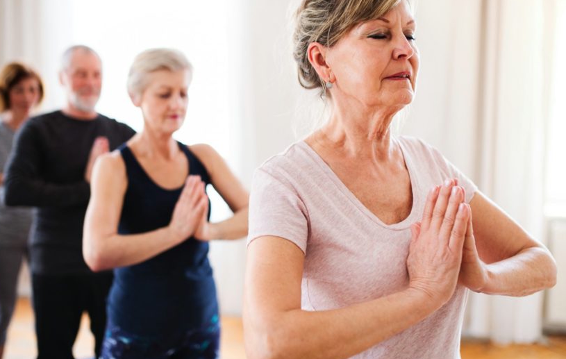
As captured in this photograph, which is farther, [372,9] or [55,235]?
[55,235]

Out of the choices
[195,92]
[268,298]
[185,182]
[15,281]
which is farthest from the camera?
[195,92]

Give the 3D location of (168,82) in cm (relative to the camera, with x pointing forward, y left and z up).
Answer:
(186, 36, 31)

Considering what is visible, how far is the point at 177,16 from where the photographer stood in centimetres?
446

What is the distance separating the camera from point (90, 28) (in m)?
4.64

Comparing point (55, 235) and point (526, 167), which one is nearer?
point (55, 235)

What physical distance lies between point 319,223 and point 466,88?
309 cm

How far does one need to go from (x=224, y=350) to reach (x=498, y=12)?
2768 millimetres

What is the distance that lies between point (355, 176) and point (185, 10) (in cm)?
366

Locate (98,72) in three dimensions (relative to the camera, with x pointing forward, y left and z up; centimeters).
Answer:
(253, 80, 47)

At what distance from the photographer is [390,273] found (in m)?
1.04

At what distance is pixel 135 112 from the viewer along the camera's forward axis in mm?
4632

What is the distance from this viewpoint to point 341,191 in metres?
1.08

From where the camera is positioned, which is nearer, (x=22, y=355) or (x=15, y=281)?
(x=15, y=281)

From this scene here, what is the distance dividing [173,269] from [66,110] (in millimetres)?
1102

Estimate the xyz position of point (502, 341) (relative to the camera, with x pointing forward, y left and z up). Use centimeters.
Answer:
(394, -143, -106)

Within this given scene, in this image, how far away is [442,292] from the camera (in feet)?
3.22

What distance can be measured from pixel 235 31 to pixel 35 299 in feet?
8.48

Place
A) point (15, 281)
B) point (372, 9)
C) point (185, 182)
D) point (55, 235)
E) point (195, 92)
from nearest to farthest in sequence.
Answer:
1. point (372, 9)
2. point (185, 182)
3. point (55, 235)
4. point (15, 281)
5. point (195, 92)

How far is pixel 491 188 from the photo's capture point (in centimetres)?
388

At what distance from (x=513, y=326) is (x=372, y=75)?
335 centimetres

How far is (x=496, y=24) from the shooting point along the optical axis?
3.79 meters

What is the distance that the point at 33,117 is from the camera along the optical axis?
241 cm
